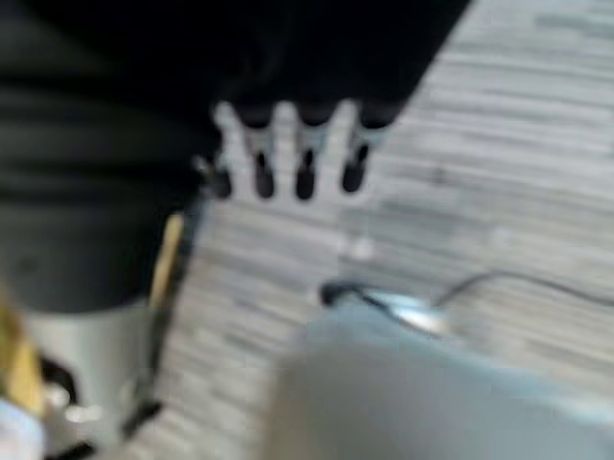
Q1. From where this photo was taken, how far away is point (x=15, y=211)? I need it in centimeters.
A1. 11.1 cm

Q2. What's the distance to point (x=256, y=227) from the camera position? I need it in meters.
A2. 0.680 m

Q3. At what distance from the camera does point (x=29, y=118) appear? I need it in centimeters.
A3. 9.1 cm

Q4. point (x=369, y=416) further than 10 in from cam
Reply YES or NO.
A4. NO

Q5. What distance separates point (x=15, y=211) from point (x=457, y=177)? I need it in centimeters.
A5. 63.5 cm

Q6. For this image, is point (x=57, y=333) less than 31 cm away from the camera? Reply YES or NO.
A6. YES

